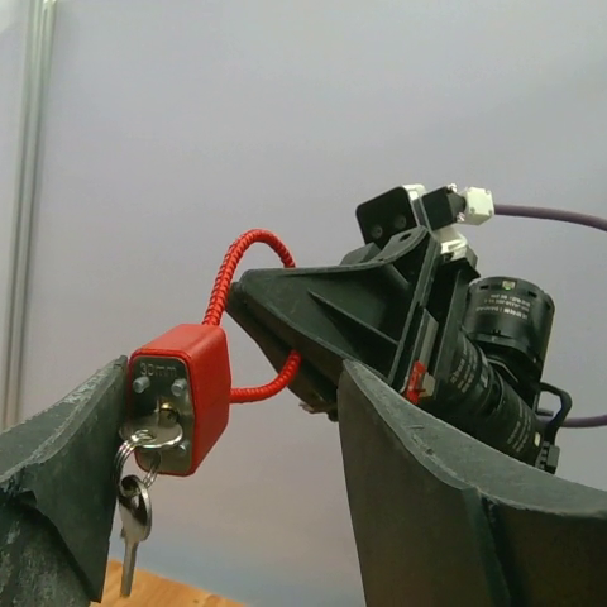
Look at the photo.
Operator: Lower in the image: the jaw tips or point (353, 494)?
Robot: point (353, 494)
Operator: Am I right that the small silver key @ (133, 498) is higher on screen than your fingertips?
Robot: no
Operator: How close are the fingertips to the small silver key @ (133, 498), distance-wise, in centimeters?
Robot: approx 4.2 cm
